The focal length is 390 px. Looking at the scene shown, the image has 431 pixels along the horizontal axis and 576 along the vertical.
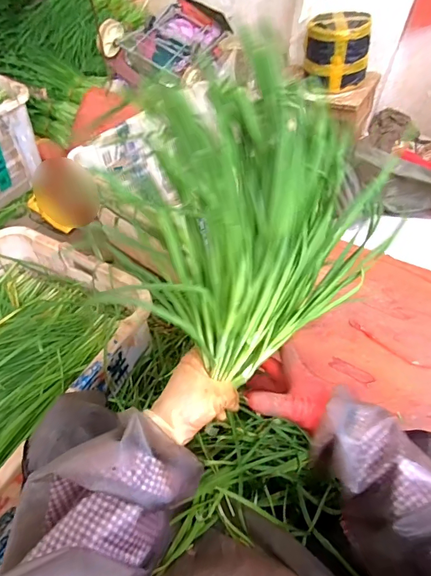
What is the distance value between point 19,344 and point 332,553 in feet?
2.312

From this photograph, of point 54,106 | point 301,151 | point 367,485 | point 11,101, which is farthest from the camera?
point 54,106

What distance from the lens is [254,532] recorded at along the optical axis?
1.672 feet

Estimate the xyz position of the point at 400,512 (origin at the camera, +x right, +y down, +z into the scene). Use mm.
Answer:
(172, 208, 366)

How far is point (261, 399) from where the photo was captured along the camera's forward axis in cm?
40.3

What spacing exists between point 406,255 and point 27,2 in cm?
229.1

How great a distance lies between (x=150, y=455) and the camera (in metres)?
0.369

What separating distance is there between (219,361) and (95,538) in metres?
0.193

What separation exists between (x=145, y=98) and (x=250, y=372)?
5.423 feet

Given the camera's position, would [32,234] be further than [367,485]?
Yes

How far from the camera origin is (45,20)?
1810 mm

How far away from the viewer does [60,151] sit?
5.431ft

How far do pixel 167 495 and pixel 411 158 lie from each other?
1.709 m

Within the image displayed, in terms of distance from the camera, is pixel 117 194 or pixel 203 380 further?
pixel 117 194

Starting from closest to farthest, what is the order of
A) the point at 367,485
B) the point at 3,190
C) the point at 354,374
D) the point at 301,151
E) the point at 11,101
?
1. the point at 367,485
2. the point at 301,151
3. the point at 354,374
4. the point at 11,101
5. the point at 3,190

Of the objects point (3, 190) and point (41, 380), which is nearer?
point (41, 380)

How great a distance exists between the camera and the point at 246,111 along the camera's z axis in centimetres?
44.2

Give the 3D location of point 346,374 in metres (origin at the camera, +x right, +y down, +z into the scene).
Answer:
(0.232, 0.152, 0.696)

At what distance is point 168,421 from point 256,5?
2.012 meters

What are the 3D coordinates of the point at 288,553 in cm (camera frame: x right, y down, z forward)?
(9.0, 32.5, 48.3)

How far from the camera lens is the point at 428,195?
1.393 m

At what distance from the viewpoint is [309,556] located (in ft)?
1.572

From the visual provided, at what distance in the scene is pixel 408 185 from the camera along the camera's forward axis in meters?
1.394
